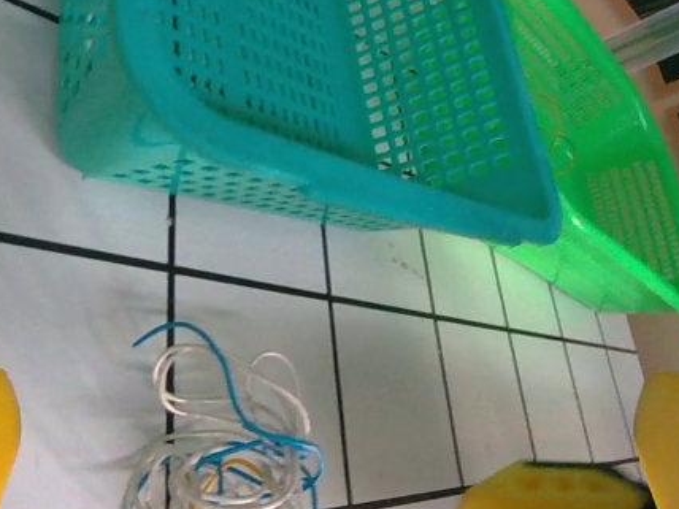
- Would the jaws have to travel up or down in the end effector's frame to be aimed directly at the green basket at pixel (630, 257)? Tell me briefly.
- The gripper should go down.
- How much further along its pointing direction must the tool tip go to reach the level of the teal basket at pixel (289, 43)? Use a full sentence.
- The approach-axis offset between the TCP and the teal basket at pixel (289, 43) is 30.8 centimetres.
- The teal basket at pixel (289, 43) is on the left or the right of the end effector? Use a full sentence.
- To line up with the teal basket at pixel (289, 43), the gripper must shift left.
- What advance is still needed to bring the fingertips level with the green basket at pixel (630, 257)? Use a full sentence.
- The gripper's remaining advance to be level with the green basket at pixel (630, 257) is 28.4 centimetres.
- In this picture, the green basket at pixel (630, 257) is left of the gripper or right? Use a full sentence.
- The green basket at pixel (630, 257) is positioned to the gripper's right.
